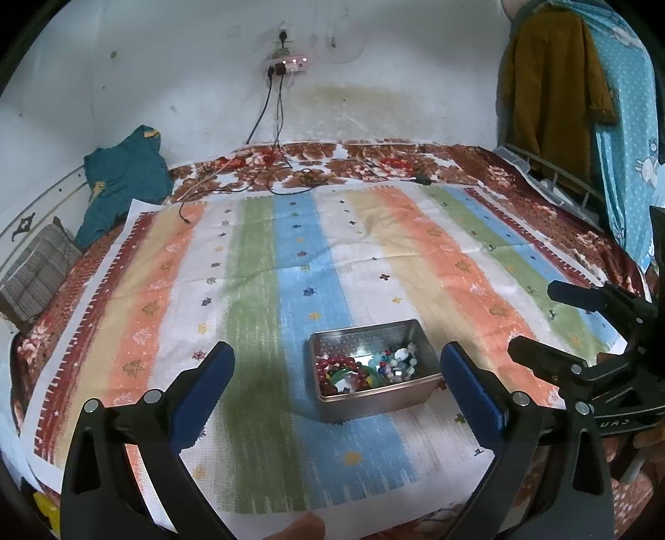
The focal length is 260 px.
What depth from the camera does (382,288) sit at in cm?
45.6

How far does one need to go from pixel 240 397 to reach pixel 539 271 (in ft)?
2.28

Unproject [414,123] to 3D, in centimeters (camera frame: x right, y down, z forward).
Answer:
(36.9, -72.1, 103.5)

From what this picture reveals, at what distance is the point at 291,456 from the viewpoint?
0.23 m

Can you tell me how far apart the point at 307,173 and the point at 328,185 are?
115mm

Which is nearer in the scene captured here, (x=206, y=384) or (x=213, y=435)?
(x=206, y=384)

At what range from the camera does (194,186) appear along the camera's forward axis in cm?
81.3

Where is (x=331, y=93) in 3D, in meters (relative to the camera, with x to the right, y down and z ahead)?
(-0.024, -0.768, 0.890)

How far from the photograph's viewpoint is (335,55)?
77.6cm

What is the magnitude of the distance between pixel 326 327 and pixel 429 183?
747 millimetres

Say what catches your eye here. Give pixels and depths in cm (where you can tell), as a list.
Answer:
- red bead bracelet (351, 363)
- floral bedspread (374, 162): 95.6 cm
- silver metal tin (376, 401): 25.2 cm
- plaid pillow (38, 270)
- striped cloth (291, 270): 49.0 cm

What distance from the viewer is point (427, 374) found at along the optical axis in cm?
28.8

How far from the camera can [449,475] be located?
195mm

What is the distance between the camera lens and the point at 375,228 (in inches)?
24.04

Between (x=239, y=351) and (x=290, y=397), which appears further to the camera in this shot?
(x=239, y=351)

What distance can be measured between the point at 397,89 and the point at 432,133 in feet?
0.95

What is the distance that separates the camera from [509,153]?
3.396 ft

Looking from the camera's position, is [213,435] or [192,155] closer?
[213,435]
